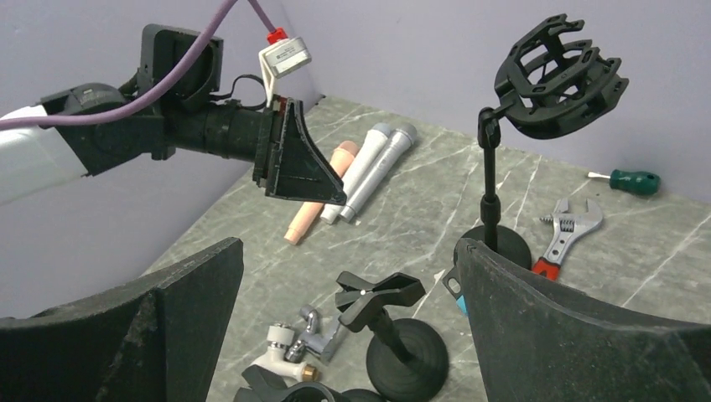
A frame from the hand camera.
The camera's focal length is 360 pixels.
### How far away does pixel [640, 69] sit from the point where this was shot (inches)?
17.3 inches

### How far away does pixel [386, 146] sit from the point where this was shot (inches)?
27.8 inches

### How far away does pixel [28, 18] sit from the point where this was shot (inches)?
20.2 inches

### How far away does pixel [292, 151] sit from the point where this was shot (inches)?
14.3 inches

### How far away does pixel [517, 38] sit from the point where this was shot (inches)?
20.1 inches

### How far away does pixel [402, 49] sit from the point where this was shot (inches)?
26.3 inches

